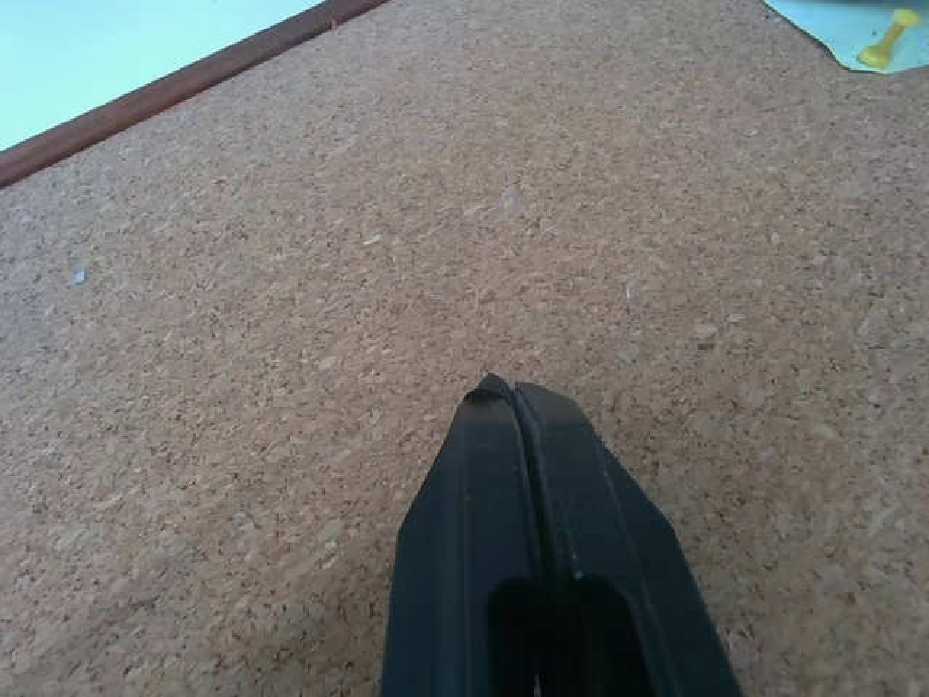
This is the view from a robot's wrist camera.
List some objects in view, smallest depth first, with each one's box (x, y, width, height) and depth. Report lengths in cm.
cork board: [0, 0, 929, 697]; 12.6 cm
yellow push pin: [858, 9, 62, 61]; 14.8 cm

